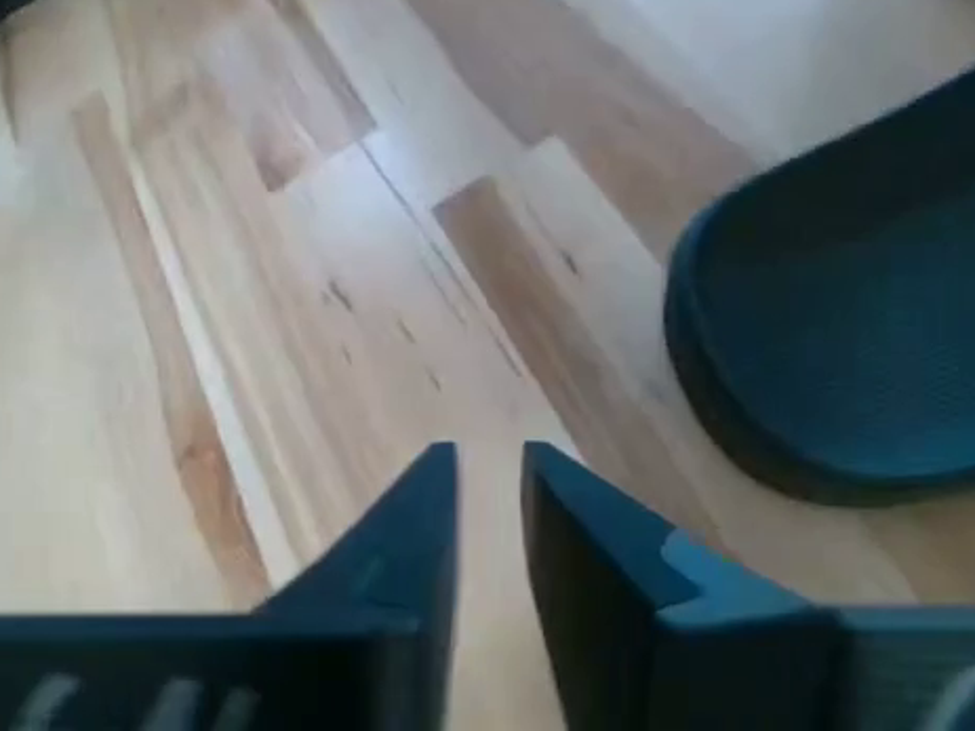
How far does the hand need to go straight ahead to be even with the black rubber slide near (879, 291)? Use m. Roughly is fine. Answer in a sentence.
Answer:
The forward offset of the black rubber slide near (879, 291) from the gripper's fingertips along the gripper's pointing direction is 0.05 metres.
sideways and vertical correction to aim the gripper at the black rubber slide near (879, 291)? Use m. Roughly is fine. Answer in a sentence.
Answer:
To point right at the black rubber slide near (879, 291), I need to shift 0.09 metres to the right and 0.02 metres up.
